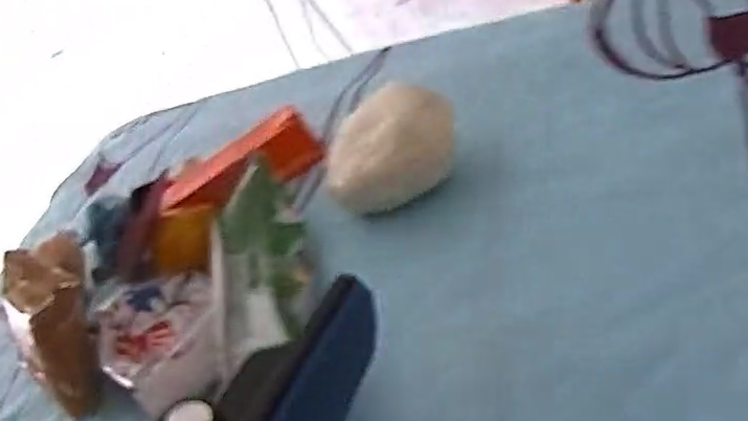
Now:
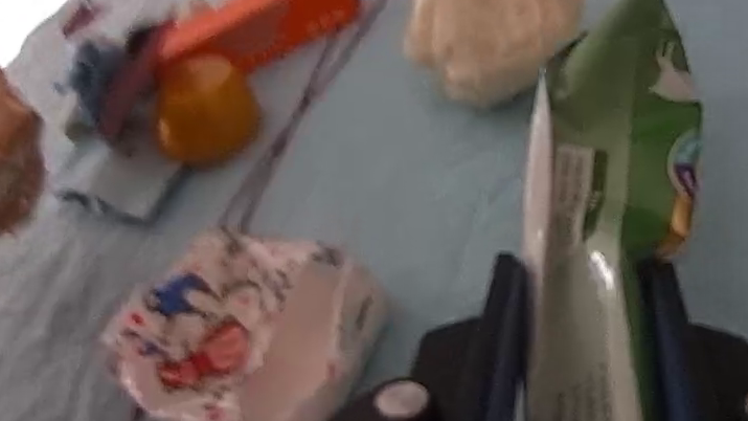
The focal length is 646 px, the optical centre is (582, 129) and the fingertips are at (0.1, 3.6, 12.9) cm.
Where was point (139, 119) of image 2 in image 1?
[148, 262]
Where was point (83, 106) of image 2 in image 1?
[100, 255]
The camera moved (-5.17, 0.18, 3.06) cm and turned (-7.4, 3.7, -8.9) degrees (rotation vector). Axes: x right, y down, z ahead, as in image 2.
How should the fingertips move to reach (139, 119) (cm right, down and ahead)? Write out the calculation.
In image 1: (148, 262)
Lens distortion: too large to triangulate
Estimated depth ~ 20.5 cm
Right of the camera ~ -17.0 cm
Down from the camera ~ -0.4 cm
From the fingertips = (right, down, depth) - fingertips = (-17.0, -0.4, 20.5) - (0.1, 3.6, 12.9) = (-17.1, -4.0, 7.6) cm
Between the fingers? no
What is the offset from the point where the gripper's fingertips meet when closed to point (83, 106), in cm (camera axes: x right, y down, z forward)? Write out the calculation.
In image 1: (100, 255)
Lens distortion: too large to triangulate
Estimated depth ~ 20.6 cm
Right of the camera ~ -20.5 cm
Down from the camera ~ -1.0 cm
From the fingertips = (right, down, depth) - fingertips = (-20.5, -1.0, 20.6) - (0.1, 3.6, 12.9) = (-20.6, -4.6, 7.7) cm
Between the fingers? no
